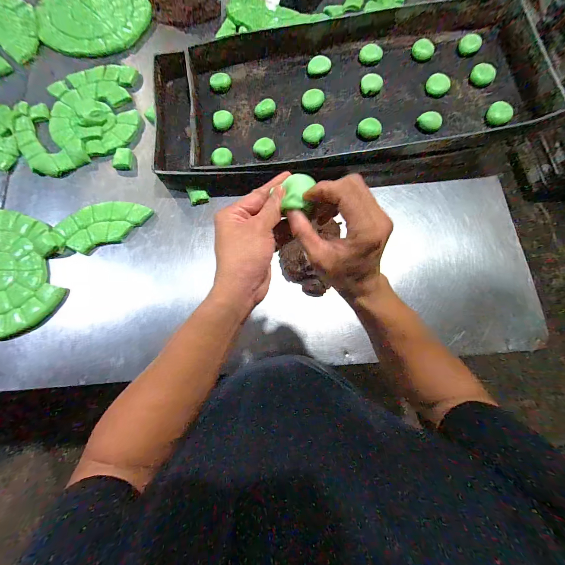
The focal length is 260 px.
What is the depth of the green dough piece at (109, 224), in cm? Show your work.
Edges: (64, 244), (153, 211)
Actual size ≈ 22.0 cm
Size in the image = √((153 - 64)² + (244 - 211)²) = 95 px
Depth = focal length · actual size / size in the image = 260 · 22.0 / 95 = 60.2 cm
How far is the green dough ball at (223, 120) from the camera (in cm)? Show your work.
Edges: (223, 109), (223, 132)
Actual size ≈ 5.7 cm
Size in the image = 132 - 109 = 23 px
Depth = focal length · actual size / size in the image = 260 · 5.7 / 23 = 64.4 cm
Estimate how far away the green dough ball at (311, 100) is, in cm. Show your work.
Edges: (312, 88), (312, 112)
Actual size ≈ 6.0 cm
Size in the image = 112 - 88 = 24 px
Depth = focal length · actual size / size in the image = 260 · 6.0 / 24 = 65.0 cm
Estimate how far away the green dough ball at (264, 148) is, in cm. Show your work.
Edges: (252, 148), (276, 148)
Actual size ≈ 5.7 cm
Size in the image = 276 - 252 = 24 px
Depth = focal length · actual size / size in the image = 260 · 5.7 / 24 = 61.8 cm
